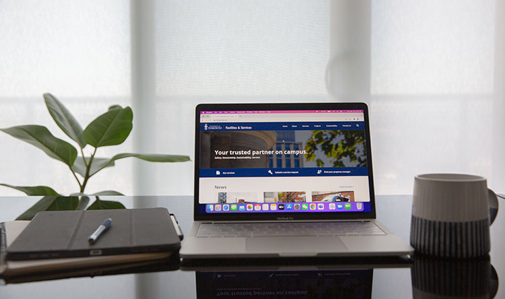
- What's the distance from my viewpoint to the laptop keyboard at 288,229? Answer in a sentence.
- The laptop keyboard at 288,229 sits 86.1 cm from the camera.
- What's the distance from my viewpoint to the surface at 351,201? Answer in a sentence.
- The surface at 351,201 sits 92.9 cm from the camera.
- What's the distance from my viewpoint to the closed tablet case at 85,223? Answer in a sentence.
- The closed tablet case at 85,223 sits 82.7 cm from the camera.
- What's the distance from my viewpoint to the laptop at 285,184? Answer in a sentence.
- The laptop at 285,184 sits 94.2 cm from the camera.
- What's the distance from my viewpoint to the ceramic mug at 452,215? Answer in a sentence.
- The ceramic mug at 452,215 sits 73.0 cm from the camera.
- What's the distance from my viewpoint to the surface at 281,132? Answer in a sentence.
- The surface at 281,132 sits 97.2 cm from the camera.
